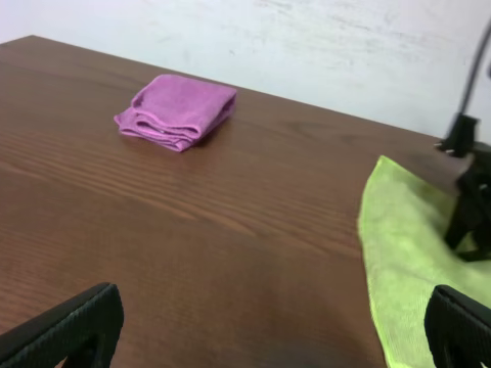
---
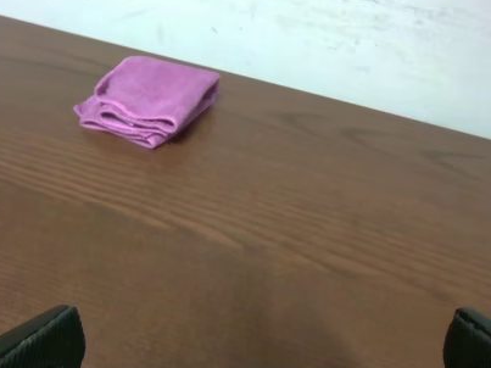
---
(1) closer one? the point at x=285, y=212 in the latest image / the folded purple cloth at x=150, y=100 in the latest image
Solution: point at x=285, y=212 in the latest image
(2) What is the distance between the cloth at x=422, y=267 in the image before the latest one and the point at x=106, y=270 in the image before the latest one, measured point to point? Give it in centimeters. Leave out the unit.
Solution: 28.9
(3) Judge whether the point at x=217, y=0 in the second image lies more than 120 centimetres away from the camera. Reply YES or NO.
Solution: NO
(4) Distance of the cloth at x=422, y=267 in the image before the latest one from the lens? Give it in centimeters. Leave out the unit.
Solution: 31.0
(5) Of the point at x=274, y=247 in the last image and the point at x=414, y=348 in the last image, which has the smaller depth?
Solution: point at x=414, y=348 in the last image
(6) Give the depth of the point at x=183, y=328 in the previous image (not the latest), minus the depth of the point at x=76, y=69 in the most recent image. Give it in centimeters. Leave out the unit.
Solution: -29.7
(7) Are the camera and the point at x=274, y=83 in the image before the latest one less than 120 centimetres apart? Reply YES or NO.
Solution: YES
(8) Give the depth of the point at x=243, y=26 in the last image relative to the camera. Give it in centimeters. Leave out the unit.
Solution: 61.2
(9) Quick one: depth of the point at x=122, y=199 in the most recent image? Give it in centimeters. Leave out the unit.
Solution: 36.0
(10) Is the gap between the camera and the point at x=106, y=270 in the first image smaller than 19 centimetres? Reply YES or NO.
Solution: NO
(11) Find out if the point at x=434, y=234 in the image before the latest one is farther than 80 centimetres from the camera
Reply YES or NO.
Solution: NO
